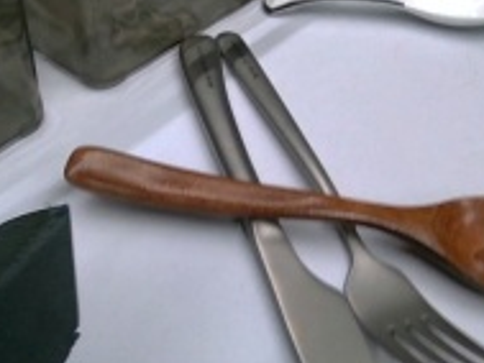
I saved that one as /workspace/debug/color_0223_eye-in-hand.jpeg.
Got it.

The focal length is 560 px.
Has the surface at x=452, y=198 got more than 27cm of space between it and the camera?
No

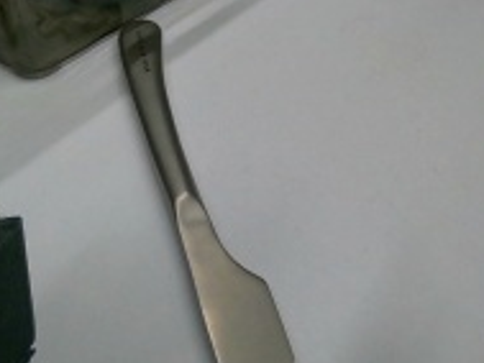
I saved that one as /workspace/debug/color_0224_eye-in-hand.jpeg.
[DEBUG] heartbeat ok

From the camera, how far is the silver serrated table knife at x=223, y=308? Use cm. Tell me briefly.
The depth is 15.6cm.

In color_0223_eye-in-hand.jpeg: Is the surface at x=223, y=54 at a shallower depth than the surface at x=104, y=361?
No

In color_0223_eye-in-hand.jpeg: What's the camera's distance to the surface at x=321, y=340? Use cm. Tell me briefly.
That's 15.7cm.

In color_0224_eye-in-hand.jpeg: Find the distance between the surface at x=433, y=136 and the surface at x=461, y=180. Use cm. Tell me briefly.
Roughly 2.3cm.

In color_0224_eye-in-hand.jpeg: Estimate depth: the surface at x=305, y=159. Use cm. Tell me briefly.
Close to 20.5cm.

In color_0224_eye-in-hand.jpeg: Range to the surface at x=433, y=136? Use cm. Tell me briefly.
I'd estimate 21.9cm.

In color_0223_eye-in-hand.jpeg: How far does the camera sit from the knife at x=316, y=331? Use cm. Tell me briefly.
I'd estimate 15.9cm.

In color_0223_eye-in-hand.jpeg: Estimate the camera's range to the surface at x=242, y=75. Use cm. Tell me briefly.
Close to 24.0cm.

